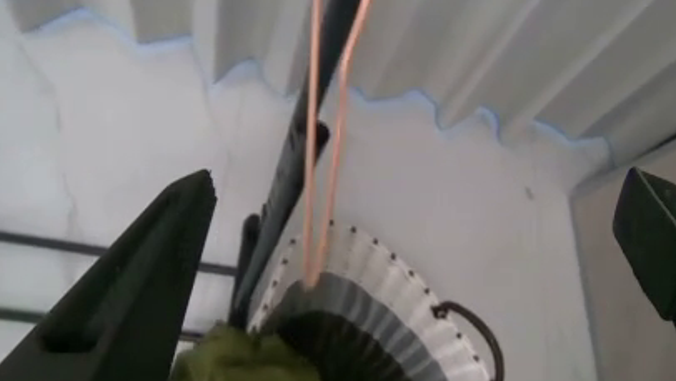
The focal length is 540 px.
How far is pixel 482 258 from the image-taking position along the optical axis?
4.225ft

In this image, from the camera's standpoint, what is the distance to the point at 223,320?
43.19 inches

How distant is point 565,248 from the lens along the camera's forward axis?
1359 mm

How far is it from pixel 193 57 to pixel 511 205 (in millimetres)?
878

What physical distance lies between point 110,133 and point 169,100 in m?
0.15

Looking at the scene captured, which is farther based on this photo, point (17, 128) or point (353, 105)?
point (353, 105)

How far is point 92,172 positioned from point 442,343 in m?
0.81

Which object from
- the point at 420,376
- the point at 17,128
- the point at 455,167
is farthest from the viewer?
the point at 455,167

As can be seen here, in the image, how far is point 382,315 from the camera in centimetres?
88.7

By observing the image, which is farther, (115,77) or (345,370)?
(115,77)

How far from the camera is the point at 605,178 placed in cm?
133.3

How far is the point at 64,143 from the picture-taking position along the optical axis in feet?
3.82

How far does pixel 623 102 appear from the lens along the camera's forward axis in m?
1.32

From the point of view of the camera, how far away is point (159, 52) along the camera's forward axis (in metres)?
1.31

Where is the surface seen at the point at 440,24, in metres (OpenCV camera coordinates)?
(0.223, -0.360, 1.151)

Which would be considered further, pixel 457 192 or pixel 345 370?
pixel 457 192

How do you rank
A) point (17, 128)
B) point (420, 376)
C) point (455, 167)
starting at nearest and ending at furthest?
point (420, 376)
point (17, 128)
point (455, 167)

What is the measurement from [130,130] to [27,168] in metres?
0.21

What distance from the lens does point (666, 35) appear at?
110.0cm

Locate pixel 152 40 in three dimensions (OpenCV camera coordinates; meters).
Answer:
(-0.431, -0.351, 1.293)

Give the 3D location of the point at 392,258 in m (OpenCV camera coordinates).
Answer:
(0.078, 0.096, 0.756)

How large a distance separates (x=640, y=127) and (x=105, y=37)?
1.38 metres

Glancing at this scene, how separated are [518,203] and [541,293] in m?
0.24
